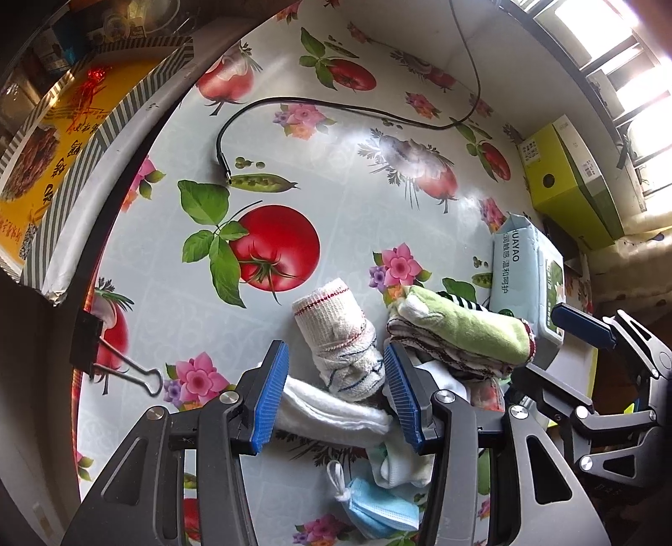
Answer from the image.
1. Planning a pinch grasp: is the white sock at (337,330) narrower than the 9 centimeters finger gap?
yes
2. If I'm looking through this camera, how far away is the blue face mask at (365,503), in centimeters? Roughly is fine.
15 centimeters or so.
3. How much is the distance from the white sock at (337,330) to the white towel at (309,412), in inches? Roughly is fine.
It's about 2 inches.
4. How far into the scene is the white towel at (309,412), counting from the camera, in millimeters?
I'd estimate 145 millimeters.
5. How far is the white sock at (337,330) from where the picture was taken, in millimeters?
That's 149 millimeters.
